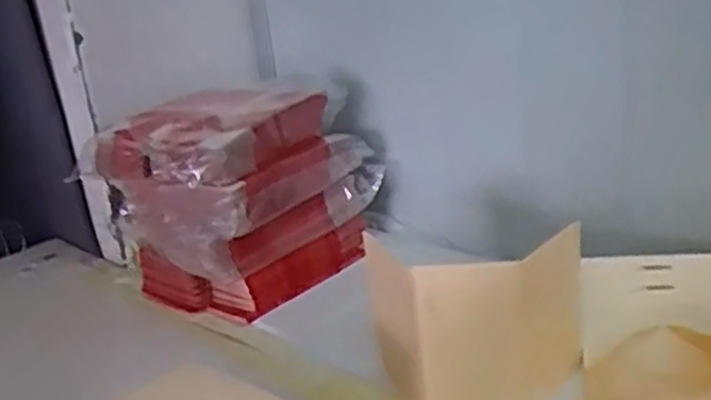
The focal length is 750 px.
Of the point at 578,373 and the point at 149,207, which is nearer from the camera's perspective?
the point at 578,373

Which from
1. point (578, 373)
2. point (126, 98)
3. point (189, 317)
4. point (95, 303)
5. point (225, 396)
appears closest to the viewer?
point (225, 396)

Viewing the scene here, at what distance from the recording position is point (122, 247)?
915mm

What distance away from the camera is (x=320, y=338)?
2.448 ft

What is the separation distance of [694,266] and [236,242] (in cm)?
39.5

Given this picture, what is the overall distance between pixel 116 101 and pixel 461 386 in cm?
64.1

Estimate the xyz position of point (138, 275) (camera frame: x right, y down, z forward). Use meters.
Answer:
(-0.250, 0.087, 0.868)

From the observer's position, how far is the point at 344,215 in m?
0.809

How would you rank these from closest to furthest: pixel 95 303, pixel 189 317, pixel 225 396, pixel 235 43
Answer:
pixel 225 396 < pixel 189 317 < pixel 95 303 < pixel 235 43

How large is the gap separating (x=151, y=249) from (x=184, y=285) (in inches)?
2.42

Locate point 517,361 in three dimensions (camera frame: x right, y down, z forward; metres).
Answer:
(0.114, 0.114, 0.529)

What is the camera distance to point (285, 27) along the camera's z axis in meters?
0.963

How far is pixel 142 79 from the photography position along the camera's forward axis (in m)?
1.020

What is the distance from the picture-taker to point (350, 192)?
815mm

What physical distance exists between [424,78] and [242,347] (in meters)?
0.480

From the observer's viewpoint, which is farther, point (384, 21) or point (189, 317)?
point (384, 21)

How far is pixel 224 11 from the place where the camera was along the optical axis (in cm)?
110.4

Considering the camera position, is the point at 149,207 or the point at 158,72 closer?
the point at 149,207

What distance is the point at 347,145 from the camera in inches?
32.62

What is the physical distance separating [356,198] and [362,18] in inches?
10.70

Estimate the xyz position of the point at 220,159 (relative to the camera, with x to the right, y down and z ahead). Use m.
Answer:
(-0.120, -0.036, 0.667)

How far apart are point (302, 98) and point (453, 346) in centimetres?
33.8

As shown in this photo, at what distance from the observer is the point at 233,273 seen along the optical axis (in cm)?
72.0
